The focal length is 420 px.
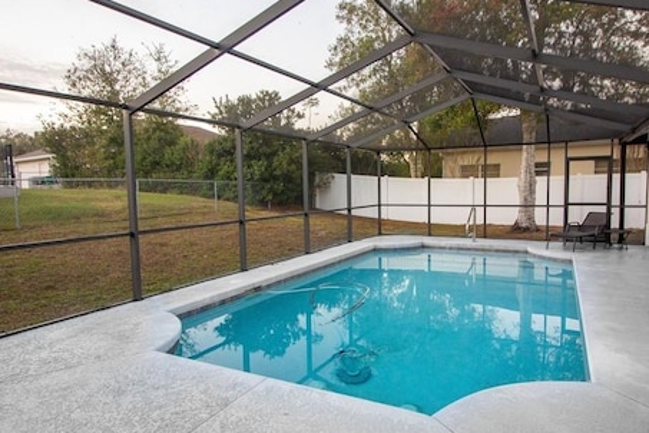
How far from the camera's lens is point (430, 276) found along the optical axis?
8.30 metres

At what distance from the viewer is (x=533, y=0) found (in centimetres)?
408

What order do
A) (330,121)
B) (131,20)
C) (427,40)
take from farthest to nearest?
(330,121), (427,40), (131,20)

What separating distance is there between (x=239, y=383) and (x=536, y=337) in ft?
12.3

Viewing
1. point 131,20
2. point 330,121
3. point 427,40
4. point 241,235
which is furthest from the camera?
point 330,121

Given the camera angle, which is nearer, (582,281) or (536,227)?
(582,281)

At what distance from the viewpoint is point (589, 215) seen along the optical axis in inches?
389

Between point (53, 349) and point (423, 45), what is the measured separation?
5.58m

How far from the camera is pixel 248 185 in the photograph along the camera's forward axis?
14398 mm

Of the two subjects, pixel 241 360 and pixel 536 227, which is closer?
pixel 241 360

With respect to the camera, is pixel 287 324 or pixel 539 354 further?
pixel 287 324

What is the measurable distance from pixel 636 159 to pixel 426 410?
11033 mm

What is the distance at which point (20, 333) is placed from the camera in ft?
14.4

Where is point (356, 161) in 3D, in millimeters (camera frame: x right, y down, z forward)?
(1259, -2161, 16473)

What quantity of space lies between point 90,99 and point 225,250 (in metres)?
6.27

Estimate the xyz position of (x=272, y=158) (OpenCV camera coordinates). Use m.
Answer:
(-1.80, -2.05, 14.98)

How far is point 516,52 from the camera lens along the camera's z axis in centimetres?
512

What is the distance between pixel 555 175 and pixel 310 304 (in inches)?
423

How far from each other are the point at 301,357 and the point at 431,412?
1706 millimetres

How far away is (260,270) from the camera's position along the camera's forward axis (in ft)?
24.3

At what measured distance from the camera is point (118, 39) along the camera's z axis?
506 centimetres

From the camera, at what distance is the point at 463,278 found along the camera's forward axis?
8001 mm

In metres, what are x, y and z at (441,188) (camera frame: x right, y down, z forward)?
(4.05, -0.96, 14.29)
